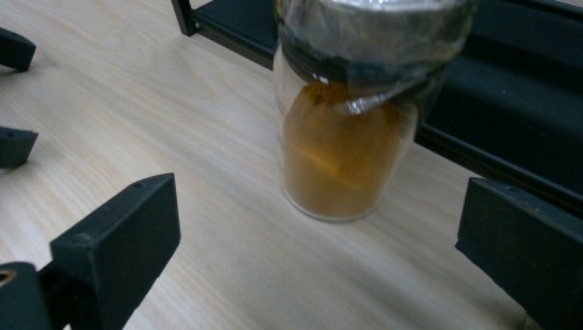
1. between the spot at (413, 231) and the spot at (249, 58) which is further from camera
The spot at (249, 58), it's more distant.
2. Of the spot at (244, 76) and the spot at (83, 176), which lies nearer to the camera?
The spot at (83, 176) is closest.
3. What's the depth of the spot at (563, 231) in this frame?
Roughly 7 cm from the viewpoint.
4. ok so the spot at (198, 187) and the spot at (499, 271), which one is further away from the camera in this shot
The spot at (198, 187) is more distant.
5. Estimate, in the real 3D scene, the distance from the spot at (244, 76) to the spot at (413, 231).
approx 14 cm
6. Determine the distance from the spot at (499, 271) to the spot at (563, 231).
About 2 cm.
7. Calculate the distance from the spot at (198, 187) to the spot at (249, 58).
About 11 cm apart.
